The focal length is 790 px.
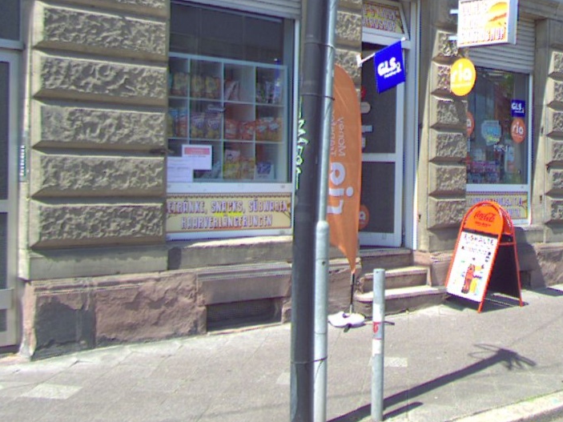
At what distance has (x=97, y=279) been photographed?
6345 millimetres

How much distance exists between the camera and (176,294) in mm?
6753

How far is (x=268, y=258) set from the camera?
7.32 m

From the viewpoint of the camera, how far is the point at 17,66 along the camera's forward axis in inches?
243

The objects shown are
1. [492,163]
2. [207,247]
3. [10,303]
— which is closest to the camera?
[10,303]

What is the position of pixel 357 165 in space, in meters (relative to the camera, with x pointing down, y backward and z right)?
(-0.47, -8.32, 0.81)

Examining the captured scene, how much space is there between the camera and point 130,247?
6.55 metres

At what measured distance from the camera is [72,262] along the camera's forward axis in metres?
6.25

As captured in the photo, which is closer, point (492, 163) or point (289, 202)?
point (289, 202)

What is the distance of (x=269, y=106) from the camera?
26.2 ft

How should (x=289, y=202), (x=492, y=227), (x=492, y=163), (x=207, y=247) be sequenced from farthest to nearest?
(x=492, y=163)
(x=492, y=227)
(x=289, y=202)
(x=207, y=247)

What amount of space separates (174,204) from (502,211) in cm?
349

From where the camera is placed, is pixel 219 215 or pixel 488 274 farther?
pixel 488 274

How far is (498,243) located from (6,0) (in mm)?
5200

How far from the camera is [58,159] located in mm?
6144

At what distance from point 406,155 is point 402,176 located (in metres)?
0.24

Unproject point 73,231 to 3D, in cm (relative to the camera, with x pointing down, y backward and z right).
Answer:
(14, -623, -158)

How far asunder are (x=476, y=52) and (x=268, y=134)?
10.3ft

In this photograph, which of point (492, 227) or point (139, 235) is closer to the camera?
point (139, 235)

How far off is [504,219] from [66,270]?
5.72m

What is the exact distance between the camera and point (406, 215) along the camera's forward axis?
8921mm

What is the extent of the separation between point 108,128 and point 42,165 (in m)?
0.58

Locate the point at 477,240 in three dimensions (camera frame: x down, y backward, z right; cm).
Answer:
(31, -849, 213)
